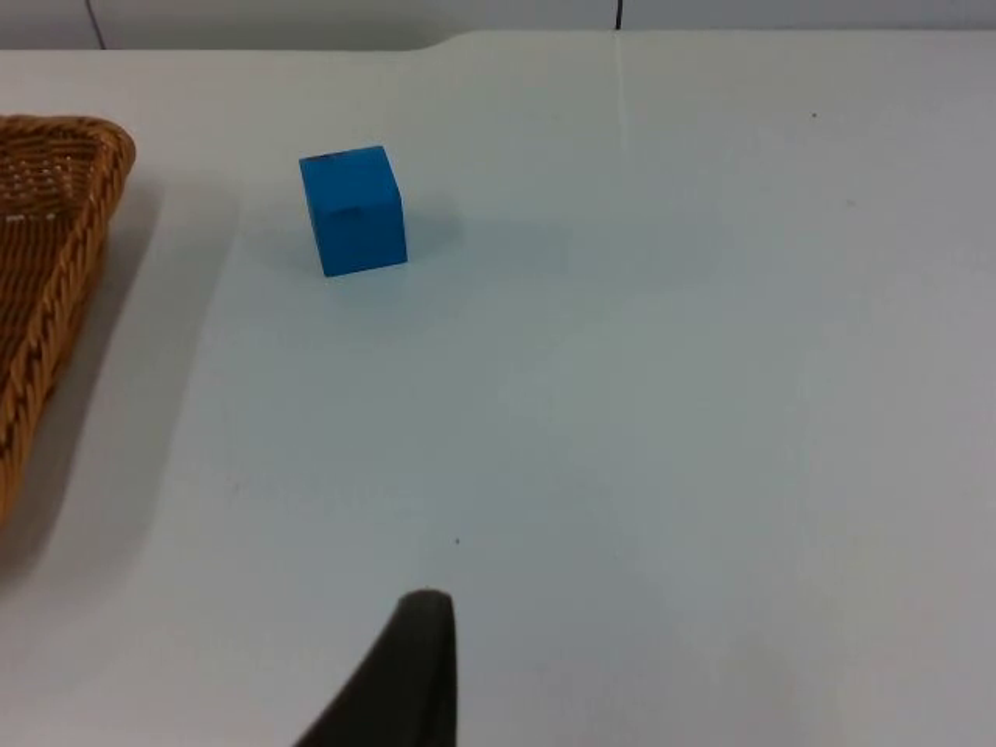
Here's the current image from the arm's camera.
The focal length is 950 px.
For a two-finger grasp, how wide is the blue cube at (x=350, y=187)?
Close to 50 millimeters.

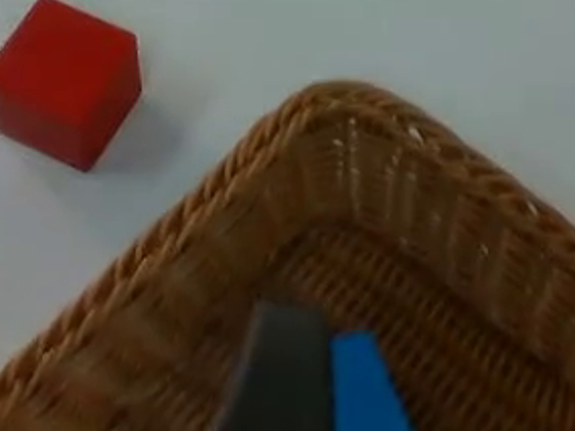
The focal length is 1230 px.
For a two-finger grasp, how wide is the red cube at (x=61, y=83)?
Close to 61 millimeters.

